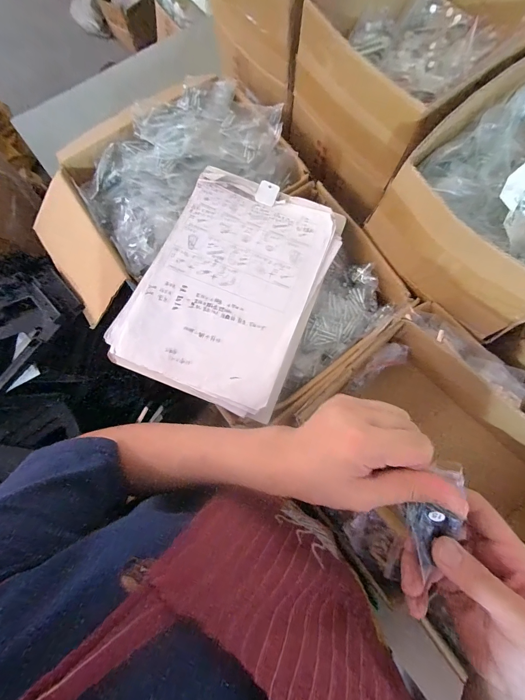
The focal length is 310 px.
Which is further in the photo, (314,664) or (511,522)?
(511,522)

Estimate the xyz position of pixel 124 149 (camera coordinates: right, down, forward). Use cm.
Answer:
(-22.7, -32.9, 51.3)

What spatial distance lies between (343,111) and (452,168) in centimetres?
18.9

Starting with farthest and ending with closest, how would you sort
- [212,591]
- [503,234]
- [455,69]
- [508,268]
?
[455,69] → [503,234] → [508,268] → [212,591]

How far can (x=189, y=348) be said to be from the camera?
0.41m

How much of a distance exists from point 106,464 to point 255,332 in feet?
0.75

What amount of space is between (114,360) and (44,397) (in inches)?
7.34

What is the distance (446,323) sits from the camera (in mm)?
403

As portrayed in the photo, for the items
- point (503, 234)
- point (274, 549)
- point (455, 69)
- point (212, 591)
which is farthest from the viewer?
point (455, 69)

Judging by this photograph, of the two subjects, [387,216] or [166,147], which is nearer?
[387,216]

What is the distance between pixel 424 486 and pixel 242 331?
0.28m

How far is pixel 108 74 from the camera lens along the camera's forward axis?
682 millimetres

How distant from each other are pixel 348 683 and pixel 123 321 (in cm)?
40.8

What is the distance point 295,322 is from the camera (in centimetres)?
41.5

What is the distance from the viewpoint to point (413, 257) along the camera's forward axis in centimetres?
41.5

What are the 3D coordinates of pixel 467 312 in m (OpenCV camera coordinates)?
(0.271, -0.049, 0.407)

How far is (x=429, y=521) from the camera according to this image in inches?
8.47

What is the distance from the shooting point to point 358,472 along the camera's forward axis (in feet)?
0.69

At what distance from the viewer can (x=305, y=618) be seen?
209 millimetres

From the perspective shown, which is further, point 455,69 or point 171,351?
point 455,69

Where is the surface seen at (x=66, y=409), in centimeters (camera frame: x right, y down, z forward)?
(-32.7, 9.9, 51.5)

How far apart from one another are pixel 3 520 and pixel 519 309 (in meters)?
0.52

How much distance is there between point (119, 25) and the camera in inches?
65.63
